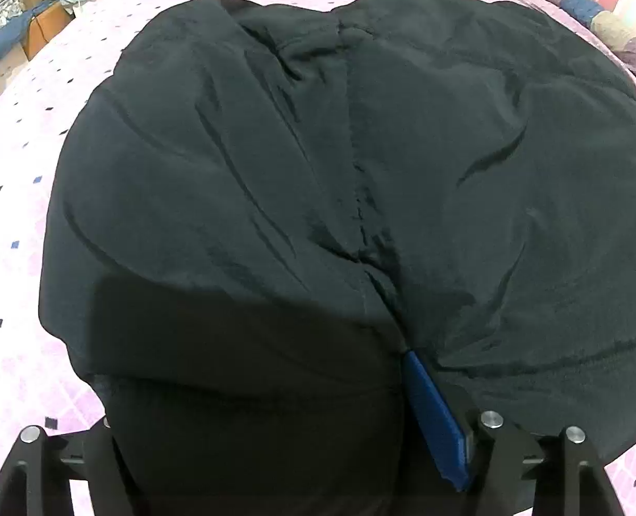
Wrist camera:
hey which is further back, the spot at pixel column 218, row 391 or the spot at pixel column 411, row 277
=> spot at pixel column 411, row 277
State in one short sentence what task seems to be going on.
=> A gripper seems to be handling a dark padded garment on a pink patterned sheet, perhaps to fold or straighten it.
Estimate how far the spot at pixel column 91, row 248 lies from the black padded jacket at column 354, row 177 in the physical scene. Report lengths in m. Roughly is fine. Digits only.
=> 0.11
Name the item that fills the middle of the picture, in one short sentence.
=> It is a dark, padded piece of fabric that looks like a puffer jacket or similar garment.
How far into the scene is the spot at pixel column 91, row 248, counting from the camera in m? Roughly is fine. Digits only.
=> 0.10
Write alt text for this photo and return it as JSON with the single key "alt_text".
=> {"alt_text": "A dark padded garment lies on a pink sheet with small dark squares, with black gripper parts and a blue pad at the bottom of the view."}
